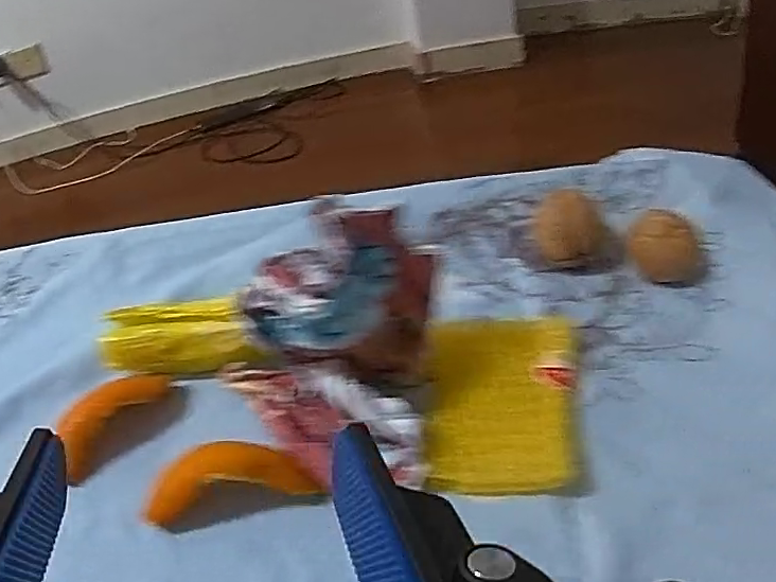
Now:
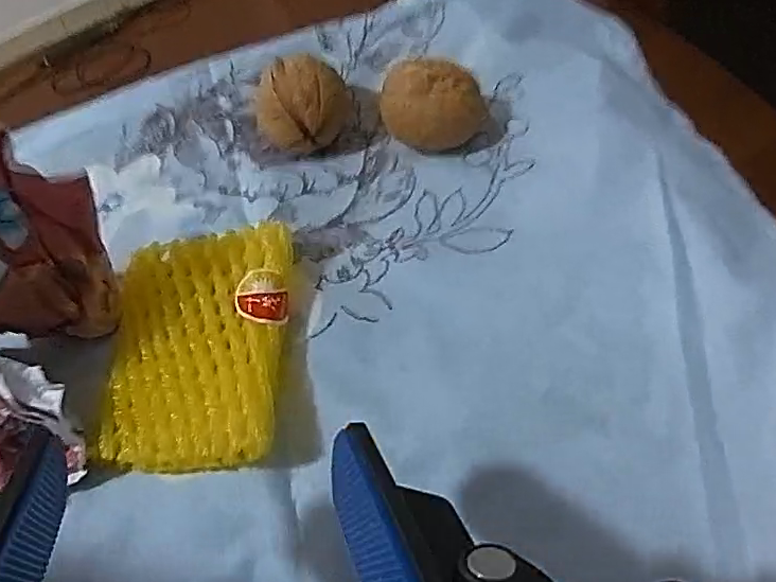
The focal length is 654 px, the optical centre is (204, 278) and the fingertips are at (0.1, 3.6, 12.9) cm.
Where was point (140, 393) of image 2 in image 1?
[462, 431]
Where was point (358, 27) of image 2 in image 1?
[604, 171]
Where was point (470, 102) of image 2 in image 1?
[690, 249]
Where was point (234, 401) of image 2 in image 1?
[540, 444]
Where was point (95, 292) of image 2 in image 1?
[423, 348]
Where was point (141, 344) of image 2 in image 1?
[462, 393]
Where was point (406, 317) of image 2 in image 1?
[650, 401]
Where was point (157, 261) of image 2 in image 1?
[465, 331]
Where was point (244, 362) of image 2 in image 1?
[546, 416]
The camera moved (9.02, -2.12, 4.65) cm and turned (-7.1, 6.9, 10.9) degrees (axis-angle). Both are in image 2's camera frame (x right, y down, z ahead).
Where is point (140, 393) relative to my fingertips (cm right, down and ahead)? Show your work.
In image 1: (462, 431)
Lens distortion: too large to triangulate
Depth ≈ 18.2 cm
Right of the camera = (x - centre x) · depth / focal length = (140 - 204) · 18.2 / 654 = -1.8 cm
Down from the camera = (y - centre y) · depth / focal length = (393 - 278) · 18.2 / 654 = 3.2 cm
Offset = (right, down, depth) - fingertips = (-1.8, 3.2, 18.2) - (0.1, 3.6, 12.9) = (-1.9, -0.4, 5.3) cm
Between the fingers? no
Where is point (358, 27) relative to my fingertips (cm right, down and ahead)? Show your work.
In image 1: (604, 171)
Lens distortion: too large to triangulate
Depth ≈ 25.8 cm
Right of the camera ≈ 6.6 cm
Down from the camera ≈ -10.7 cm
Offset = (right, down, depth) - fingertips = (6.6, -10.7, 25.8) - (0.1, 3.6, 12.9) = (6.5, -14.3, 12.9) cm
Between the fingers? no
